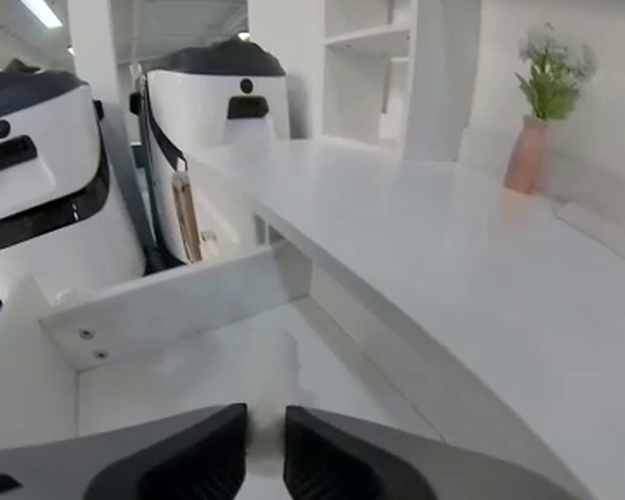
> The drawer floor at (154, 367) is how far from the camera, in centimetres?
Its depth is about 21.2 cm.
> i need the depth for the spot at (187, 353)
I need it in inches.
Around 9.1 in.
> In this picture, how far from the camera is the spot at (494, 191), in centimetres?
I'd say 39.8 cm.
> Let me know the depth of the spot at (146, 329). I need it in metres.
Close to 0.214 m.
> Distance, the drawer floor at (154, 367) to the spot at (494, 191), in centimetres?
About 53.5 cm, straight-line.
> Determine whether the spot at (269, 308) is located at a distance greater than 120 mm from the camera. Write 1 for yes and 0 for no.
1
